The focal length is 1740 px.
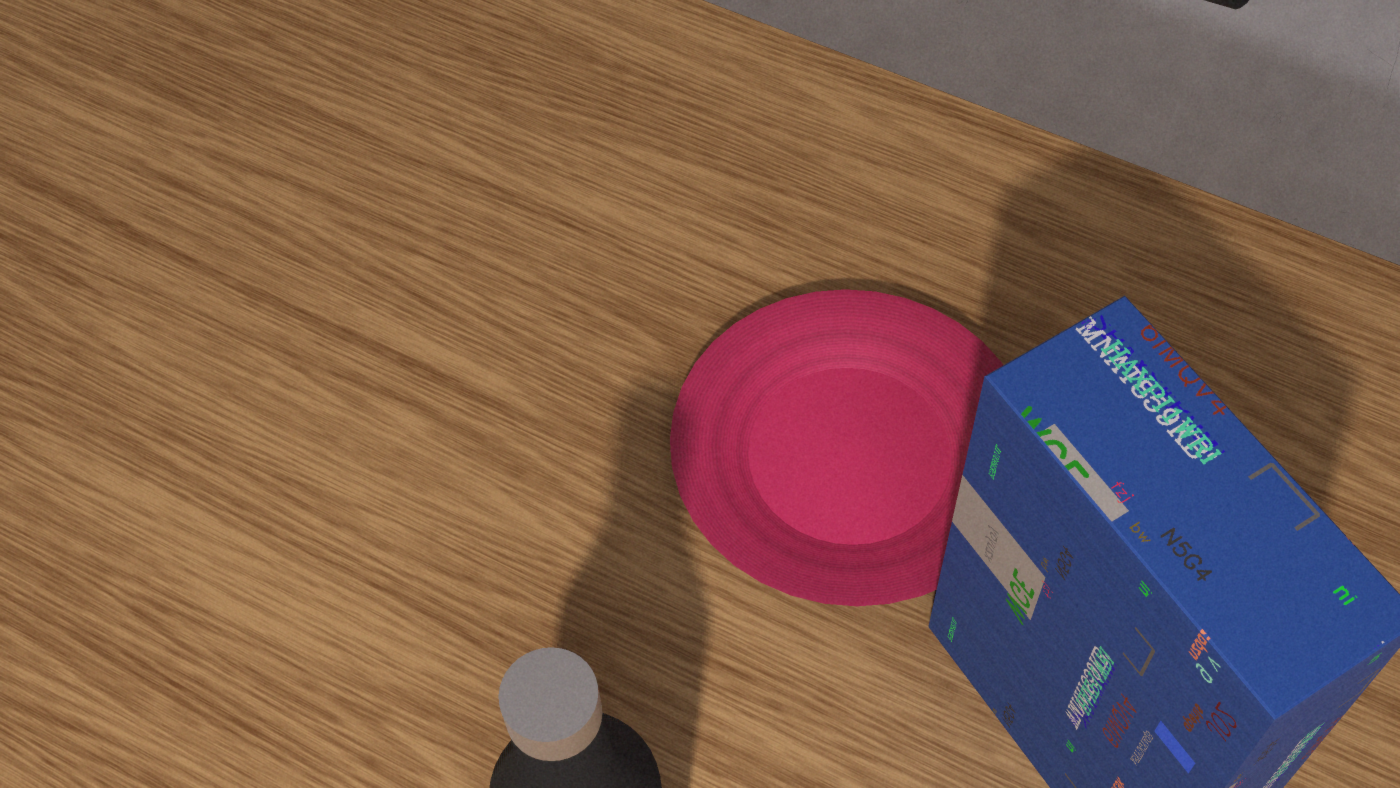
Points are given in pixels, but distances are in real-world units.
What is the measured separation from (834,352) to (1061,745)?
23.1cm

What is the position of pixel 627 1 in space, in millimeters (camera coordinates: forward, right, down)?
(976, -41, -221)

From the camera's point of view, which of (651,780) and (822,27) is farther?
(822,27)

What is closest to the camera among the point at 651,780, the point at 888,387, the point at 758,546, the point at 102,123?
the point at 651,780

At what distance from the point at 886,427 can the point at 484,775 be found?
0.812 feet

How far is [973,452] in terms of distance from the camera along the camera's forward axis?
2.078 ft

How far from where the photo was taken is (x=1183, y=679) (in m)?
0.570

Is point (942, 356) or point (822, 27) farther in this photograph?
point (822, 27)

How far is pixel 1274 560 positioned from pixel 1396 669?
251 millimetres

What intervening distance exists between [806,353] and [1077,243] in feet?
0.514

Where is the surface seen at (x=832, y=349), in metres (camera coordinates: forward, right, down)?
(0.845, 0.065, -0.022)

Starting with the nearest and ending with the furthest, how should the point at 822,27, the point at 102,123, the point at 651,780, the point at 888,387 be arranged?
the point at 651,780, the point at 888,387, the point at 102,123, the point at 822,27

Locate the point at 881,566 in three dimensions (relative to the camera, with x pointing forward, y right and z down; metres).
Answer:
(0.782, 0.082, 0.078)

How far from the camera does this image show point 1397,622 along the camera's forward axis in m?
0.542

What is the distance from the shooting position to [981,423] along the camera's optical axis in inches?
24.18

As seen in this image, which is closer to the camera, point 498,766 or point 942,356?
point 498,766

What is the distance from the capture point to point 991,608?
0.695m

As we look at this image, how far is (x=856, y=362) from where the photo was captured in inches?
33.23

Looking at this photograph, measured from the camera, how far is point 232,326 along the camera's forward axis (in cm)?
87.0

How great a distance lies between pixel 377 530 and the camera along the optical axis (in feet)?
2.655

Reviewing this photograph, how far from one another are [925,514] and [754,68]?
0.286 m

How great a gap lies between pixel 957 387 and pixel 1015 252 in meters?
0.094

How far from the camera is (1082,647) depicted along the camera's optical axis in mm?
632
